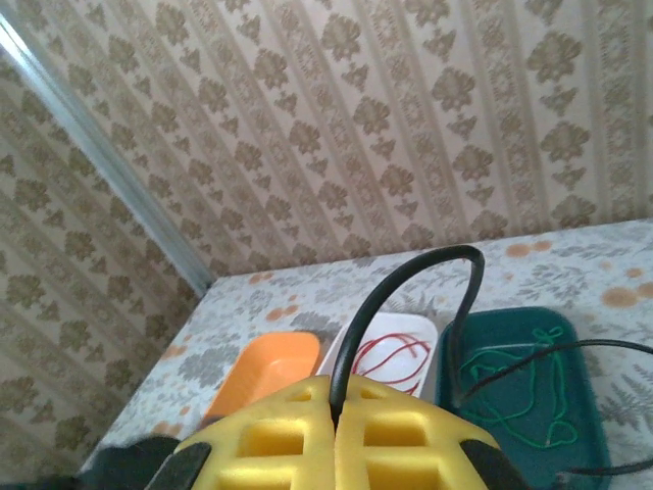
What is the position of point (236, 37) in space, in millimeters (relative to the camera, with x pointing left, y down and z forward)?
(161, -357, 681)

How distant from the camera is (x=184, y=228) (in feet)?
3.426

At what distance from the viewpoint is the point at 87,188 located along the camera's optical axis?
905mm

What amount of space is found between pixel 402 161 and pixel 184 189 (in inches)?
20.87

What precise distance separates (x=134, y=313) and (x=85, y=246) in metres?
0.196

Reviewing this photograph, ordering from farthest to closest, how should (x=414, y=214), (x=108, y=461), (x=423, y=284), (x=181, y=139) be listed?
1. (x=181, y=139)
2. (x=414, y=214)
3. (x=423, y=284)
4. (x=108, y=461)

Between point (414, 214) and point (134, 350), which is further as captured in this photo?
point (134, 350)

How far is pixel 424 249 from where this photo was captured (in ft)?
2.684

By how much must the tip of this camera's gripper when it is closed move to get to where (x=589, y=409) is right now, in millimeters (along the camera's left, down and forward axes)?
(-269, 136, 316)

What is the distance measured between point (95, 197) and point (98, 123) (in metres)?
0.169

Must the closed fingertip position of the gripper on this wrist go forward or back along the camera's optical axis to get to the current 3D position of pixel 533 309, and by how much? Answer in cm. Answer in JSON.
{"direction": "forward", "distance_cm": 42.4}

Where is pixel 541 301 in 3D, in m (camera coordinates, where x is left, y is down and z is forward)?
(-0.321, 0.086, 0.601)

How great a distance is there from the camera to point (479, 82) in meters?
0.607

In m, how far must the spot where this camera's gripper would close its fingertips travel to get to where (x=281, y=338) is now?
0.630

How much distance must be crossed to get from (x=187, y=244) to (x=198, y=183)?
0.225 metres

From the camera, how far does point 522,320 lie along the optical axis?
0.528 metres

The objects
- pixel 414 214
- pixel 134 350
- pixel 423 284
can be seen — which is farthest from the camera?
pixel 134 350

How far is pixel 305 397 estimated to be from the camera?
8.1 centimetres

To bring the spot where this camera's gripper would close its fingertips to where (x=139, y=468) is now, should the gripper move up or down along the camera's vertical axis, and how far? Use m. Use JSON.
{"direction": "down", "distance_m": 0.112}

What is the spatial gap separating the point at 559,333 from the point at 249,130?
2.083ft

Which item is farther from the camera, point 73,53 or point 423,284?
point 73,53

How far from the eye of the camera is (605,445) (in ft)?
1.209

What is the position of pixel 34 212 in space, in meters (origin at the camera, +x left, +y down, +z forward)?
(0.603, -0.065, 0.804)

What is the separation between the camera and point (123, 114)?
2.821 feet

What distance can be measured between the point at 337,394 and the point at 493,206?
28.61 inches

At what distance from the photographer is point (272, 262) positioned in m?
1.023

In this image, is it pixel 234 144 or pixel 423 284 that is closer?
pixel 423 284
